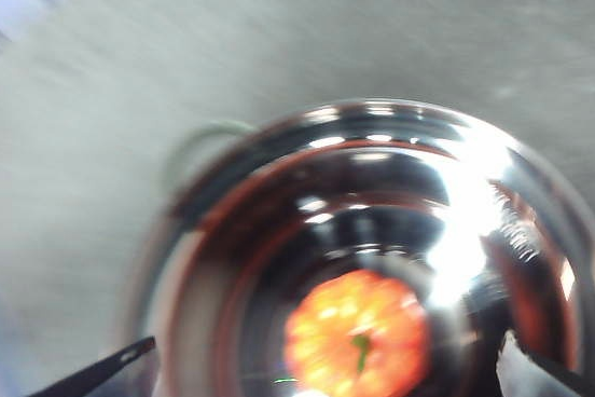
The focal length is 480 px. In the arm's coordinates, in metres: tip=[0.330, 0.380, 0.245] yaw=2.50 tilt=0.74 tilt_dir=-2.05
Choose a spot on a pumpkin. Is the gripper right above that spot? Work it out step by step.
Pumpkin: at (357, 342)
Where the gripper would land: (362, 391)
Error right in the image: about -0.002 m
Error up in the image: about 0.023 m
Image right, in the arm's axes = (cos(yaw), sin(yaw)) = (cos(2.50), sin(2.50)) = (-0.801, 0.598)
Image up, in the arm's axes = (-sin(yaw), cos(yaw)) = (-0.598, -0.801)
Move = error right * image right + error up * image up = -0.002 * (-0.801, 0.598) + 0.023 * (-0.598, -0.801) = (-0.012, -0.020) m
Target = tip + move = (0.330, 0.380) + (-0.012, -0.020) = (0.318, 0.360) m
Length of the move = sqrt((-0.012)^2 + (-0.020)^2) = 0.023 m
Lined up (within 0.02 m)? 0.023 >= 0.02, so no
